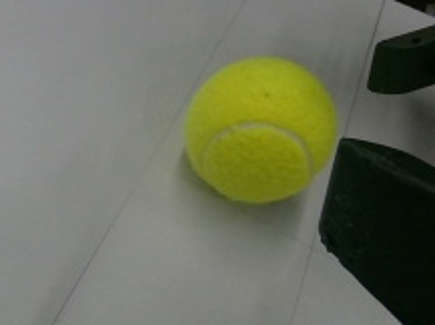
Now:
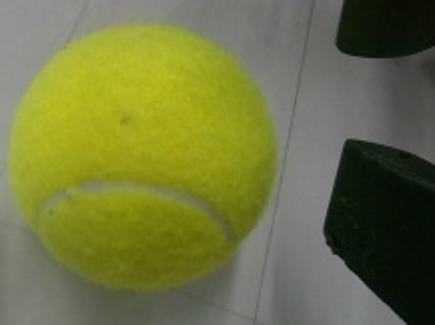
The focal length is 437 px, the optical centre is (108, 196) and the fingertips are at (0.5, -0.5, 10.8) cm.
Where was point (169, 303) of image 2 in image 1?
[255, 228]
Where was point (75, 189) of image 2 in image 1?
[236, 126]
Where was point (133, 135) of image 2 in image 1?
[270, 102]
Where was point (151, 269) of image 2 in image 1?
[267, 174]
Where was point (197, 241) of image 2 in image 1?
[294, 160]
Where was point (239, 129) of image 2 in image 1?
[320, 109]
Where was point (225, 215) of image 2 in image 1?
[310, 149]
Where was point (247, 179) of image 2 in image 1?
[323, 132]
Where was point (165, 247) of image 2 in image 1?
[277, 160]
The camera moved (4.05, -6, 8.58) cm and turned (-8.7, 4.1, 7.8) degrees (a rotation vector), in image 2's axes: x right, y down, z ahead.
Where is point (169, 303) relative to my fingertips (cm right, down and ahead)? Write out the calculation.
Same point in image 1: (255, 228)
Lens distortion: small
Without the rotation = (255, 228) rotated by (8.7, -4.1, -7.8) degrees = (220, 144)
Parallax in y = 144 - 303 = -159 px
Pixels from centre = 144 - 196 = -52 px
Depth = (focal length * move down - pixels from centre * move ahead) / parallax = (437 * (-6) - (-52) * 8.58) / (-159) = (-2622 - (-446.16)) / (-159) = -2175.84 / (-159) = 13.7 cm
Right of the camera = (x - centre x) * depth / focal length = (169 - 108) * 13.7 / 437 = 1.9 cm
Down from the camera = (y - centre y) * depth / focal length = (303 - 196) * 13.7 / 437 = 3.4 cm
Offset = (right, down, depth) - fingertips = (1.9, 3.4, 13.7) - (0.5, -0.5, 10.8) = (1.4, 3.9, 2.9) cm
Between the fingers? no
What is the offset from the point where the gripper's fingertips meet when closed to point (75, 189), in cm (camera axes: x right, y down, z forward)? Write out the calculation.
Same point in image 1: (236, 126)
Lens distortion: small
Without the rotation = (236, 126) rotated by (8.7, -4.1, -7.8) degrees = (192, 42)
Parallax in y = 42 - 189 = -147 px
Pixels from centre = 42 - 196 = -154 px
Depth = (focal length * move down - pixels from centre * move ahead) / parallax = (437 * (-6) - (-154) * 8.58) / (-147) = (-2622 - (-1321.32)) / (-147) = -1300.68 / (-147) = 8.8 cm
Right of the camera = (x - centre x) * depth / focal length = (75 - 108) * 8.8 / 437 = -0.7 cm
Down from the camera = (y - centre y) * depth / focal length = (189 - 196) * 8.8 / 437 = -0.1 cm
Offset = (right, down, depth) - fingertips = (-0.7, -0.1, 8.8) - (0.5, -0.5, 10.8) = (-1.2, 0.4, -2.0) cm
Between the fingers? yes
